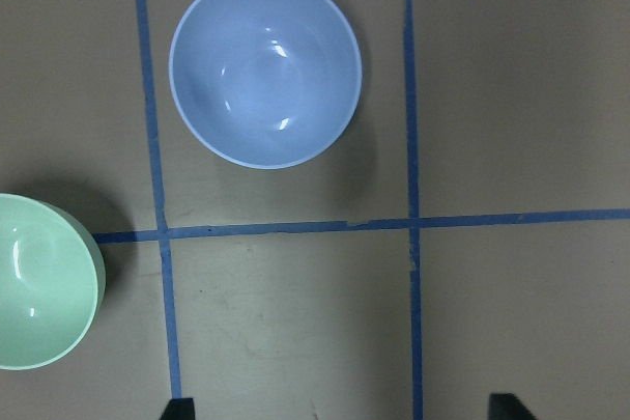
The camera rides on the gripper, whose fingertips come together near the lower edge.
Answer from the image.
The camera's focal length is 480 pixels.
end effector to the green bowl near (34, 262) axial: 12 in
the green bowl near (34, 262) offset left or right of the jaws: 11 in left
